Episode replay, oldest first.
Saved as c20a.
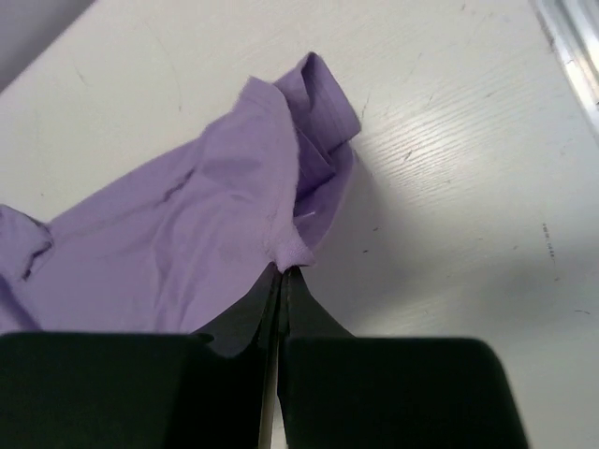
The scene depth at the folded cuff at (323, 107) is 31.3 cm.
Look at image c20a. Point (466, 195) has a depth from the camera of 29.4 cm.
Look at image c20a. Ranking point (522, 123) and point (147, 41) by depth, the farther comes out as point (147, 41).
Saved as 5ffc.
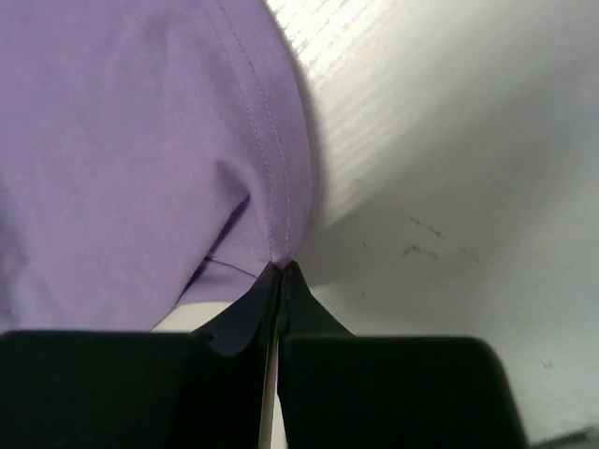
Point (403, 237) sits 15.0 cm from the camera.
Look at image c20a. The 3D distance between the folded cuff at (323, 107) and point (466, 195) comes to 13.9 cm.
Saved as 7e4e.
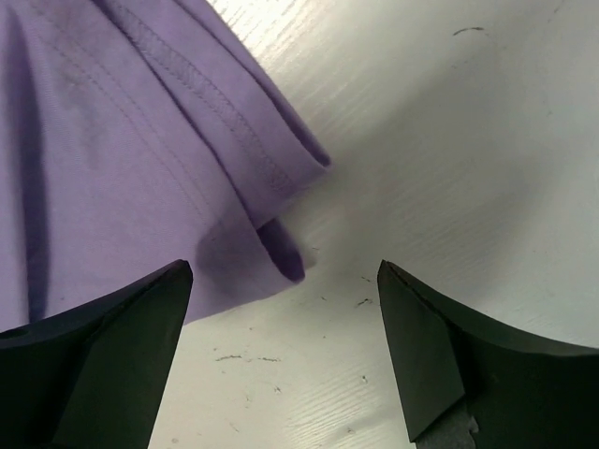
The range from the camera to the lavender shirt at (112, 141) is 14.4 cm.
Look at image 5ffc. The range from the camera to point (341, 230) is 15.4 cm.
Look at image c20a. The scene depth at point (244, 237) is 32.5 cm.
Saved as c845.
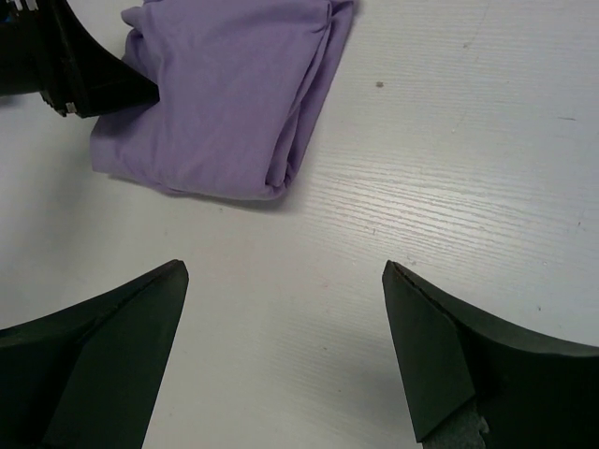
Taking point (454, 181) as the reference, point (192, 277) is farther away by 7.9 cm.
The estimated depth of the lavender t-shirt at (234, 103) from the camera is 33.1 cm.
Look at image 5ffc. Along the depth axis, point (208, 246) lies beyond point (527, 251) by 2.5 cm.
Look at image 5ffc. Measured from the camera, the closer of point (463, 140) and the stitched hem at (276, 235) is point (463, 140).
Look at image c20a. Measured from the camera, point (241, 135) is 32.8 cm away.
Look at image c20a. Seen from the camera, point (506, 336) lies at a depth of 29.0 cm.
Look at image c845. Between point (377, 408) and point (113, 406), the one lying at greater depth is point (377, 408).
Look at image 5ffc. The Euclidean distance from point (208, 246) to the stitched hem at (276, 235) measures 3.5 cm.
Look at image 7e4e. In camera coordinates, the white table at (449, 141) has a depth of 13.3 cm.
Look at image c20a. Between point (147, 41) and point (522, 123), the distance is 39.1 cm.
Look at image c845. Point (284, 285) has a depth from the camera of 32.9 cm.
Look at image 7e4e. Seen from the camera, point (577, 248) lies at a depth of 15.1 cm.
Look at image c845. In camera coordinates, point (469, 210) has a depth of 28.1 cm.
